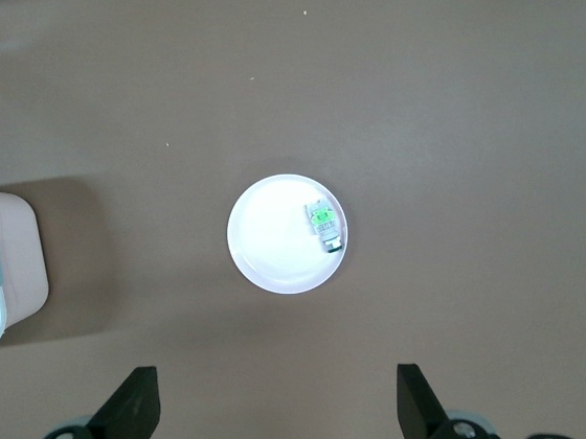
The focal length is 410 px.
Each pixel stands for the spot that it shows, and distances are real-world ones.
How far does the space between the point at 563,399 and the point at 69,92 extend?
930 millimetres

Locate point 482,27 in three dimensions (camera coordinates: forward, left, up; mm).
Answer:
(611, -291, 294)

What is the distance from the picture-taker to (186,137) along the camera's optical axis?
25.18 inches

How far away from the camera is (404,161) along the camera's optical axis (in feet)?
2.055

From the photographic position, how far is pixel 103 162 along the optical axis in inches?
25.49

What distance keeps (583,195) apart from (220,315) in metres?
0.604

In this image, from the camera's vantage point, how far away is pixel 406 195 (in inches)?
24.76

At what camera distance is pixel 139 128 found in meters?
0.642

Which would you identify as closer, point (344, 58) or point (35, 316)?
point (344, 58)

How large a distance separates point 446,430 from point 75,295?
0.684 meters

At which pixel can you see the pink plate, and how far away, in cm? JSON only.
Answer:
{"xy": [288, 234], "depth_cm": 63.5}

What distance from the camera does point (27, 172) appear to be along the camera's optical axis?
2.143 feet

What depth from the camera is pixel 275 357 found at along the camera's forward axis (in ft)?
2.137

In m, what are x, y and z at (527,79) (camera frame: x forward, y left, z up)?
(0.612, -0.362, 0.215)

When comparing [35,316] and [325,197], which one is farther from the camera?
[35,316]

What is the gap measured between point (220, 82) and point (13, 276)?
404 millimetres

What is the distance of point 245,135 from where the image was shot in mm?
635
